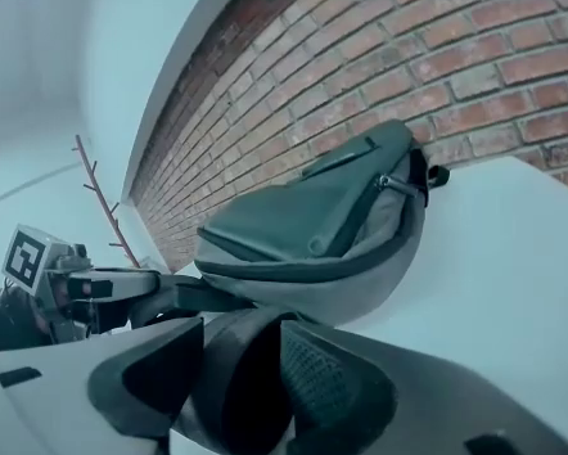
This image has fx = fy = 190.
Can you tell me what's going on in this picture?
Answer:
A gripper with dark fingertips is close to a green and grey backpack on a white surface, with a brick wall behind it.
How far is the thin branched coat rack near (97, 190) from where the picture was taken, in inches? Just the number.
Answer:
32.6
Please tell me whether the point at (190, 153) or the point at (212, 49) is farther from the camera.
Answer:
point at (190, 153)
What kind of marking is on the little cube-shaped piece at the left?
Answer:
A black and white square code
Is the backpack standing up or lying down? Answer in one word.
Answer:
Lying
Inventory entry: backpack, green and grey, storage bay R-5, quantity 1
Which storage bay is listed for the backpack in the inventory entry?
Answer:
R-5
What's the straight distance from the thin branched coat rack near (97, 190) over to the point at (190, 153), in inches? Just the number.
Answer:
26.6
